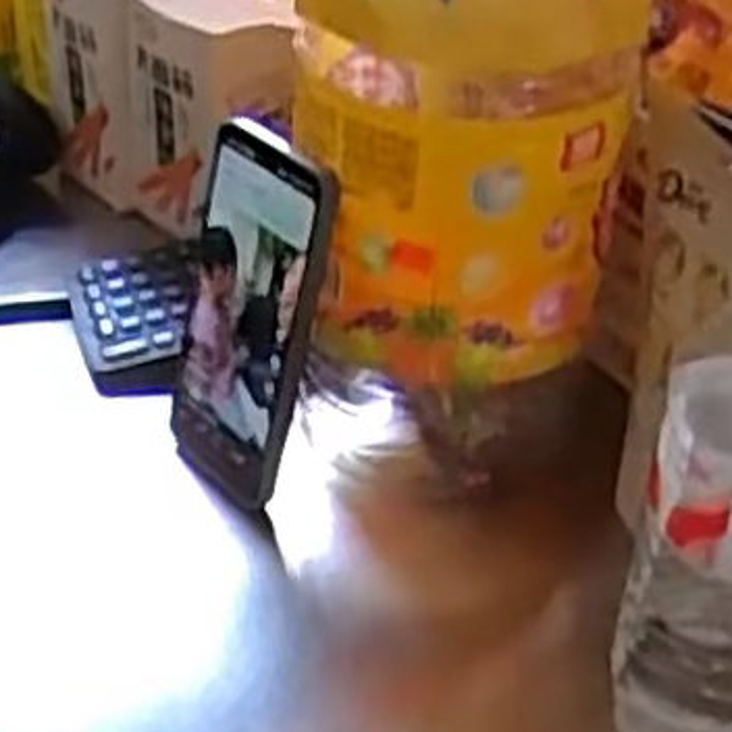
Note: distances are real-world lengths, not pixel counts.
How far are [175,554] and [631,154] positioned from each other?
0.443 meters

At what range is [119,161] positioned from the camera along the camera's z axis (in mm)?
845

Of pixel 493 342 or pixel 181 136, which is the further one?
pixel 181 136

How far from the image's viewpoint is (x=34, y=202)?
0.866 metres

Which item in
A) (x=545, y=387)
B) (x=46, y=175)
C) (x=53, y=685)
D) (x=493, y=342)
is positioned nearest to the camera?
(x=493, y=342)

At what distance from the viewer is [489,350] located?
0.622m

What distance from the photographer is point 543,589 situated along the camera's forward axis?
31.63 inches

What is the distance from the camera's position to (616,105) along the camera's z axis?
1.930 feet

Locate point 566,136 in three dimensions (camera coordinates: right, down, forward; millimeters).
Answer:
(77, -88, 568)

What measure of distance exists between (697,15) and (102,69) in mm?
321

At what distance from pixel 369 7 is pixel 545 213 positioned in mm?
108

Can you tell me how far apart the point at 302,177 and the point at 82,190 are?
314 mm

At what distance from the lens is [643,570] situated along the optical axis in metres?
0.544

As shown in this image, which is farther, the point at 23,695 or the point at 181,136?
the point at 23,695

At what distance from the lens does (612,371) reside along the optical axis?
719mm

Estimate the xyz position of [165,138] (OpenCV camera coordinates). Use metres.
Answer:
(-0.108, -0.122, 0.789)

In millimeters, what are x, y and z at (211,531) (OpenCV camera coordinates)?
(-101, 107, 944)

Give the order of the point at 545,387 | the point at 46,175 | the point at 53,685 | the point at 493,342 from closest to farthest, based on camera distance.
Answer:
the point at 493,342, the point at 545,387, the point at 46,175, the point at 53,685

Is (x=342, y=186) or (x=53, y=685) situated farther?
(x=53, y=685)

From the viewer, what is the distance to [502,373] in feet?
2.067

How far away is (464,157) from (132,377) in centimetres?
24.4

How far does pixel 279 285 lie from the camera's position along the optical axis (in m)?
0.617

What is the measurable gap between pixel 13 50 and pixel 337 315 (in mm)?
424
